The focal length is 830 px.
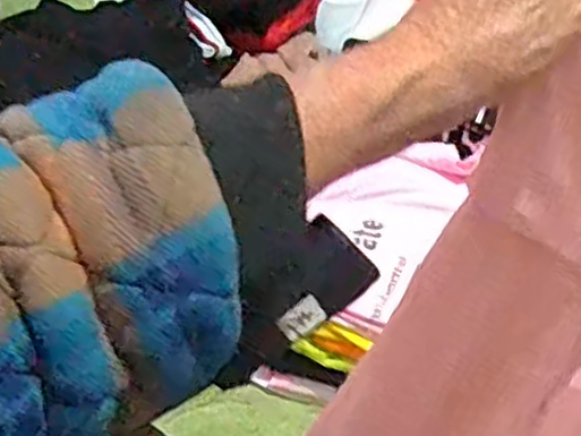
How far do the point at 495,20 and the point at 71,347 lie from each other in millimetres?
167

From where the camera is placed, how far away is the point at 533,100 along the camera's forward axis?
32.0 centimetres

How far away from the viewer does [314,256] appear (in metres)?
0.752

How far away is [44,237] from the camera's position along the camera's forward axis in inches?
8.71

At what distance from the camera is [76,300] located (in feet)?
0.737

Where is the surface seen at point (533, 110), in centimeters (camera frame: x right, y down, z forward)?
(9.5, -4.2, 32.2)

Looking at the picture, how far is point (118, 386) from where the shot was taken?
0.788 ft

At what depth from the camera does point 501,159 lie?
0.338 m

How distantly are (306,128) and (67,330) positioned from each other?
0.303ft

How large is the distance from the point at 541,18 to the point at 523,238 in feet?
0.365

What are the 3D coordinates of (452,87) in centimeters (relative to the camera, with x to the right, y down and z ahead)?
(5.3, -4.3, 27.2)

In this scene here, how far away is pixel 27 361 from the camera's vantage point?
0.220 meters

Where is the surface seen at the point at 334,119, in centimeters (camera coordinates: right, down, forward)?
(1.4, -3.1, 26.2)

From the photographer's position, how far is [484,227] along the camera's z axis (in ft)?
1.178

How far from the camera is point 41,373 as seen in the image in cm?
22.3
